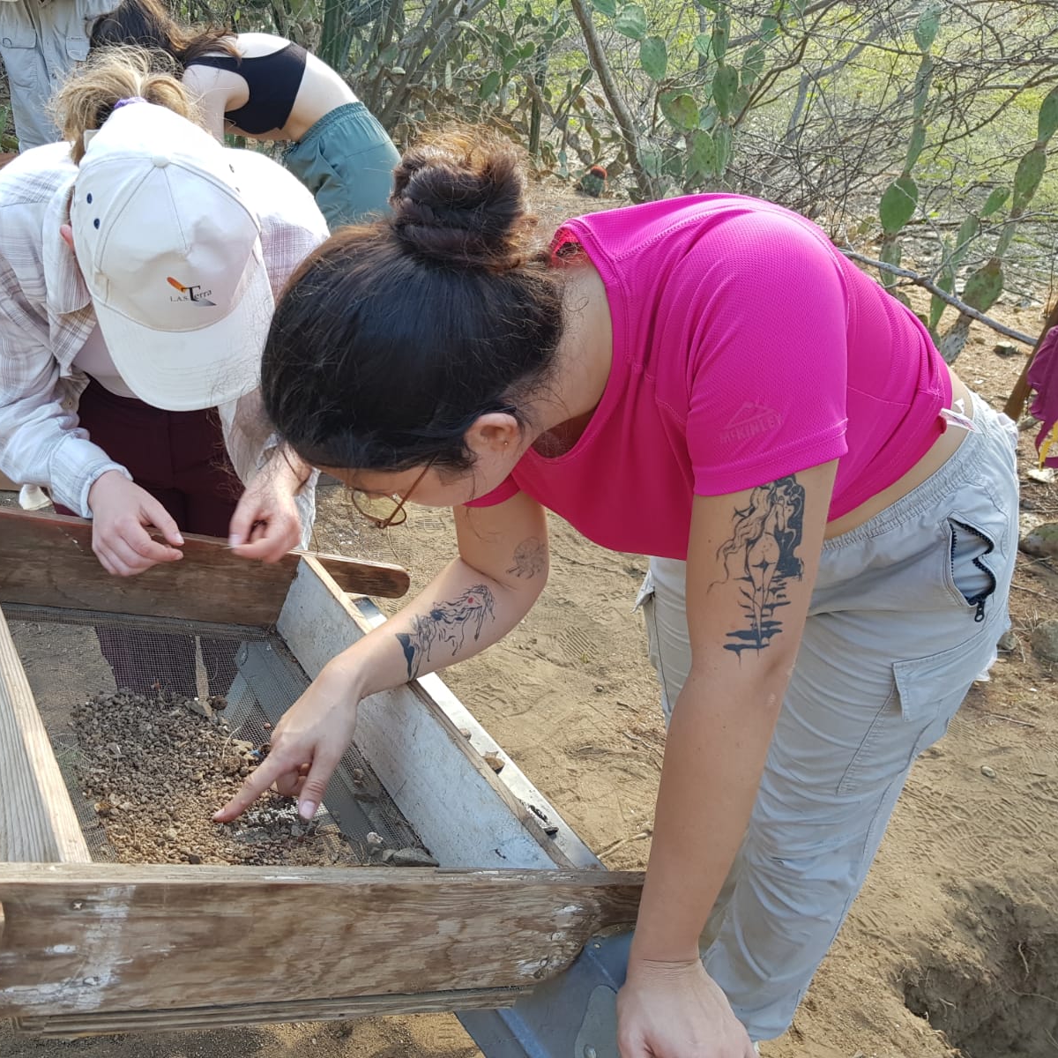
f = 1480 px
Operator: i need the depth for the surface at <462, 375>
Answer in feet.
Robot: 3.6
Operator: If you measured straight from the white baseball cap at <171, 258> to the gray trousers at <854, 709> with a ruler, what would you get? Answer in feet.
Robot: 2.5
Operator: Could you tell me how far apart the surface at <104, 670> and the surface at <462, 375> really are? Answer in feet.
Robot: 2.1
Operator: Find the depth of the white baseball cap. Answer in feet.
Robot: 4.5
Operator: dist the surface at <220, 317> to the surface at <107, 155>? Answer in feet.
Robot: 0.6
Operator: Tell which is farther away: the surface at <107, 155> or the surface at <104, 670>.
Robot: surface at <104, 670>
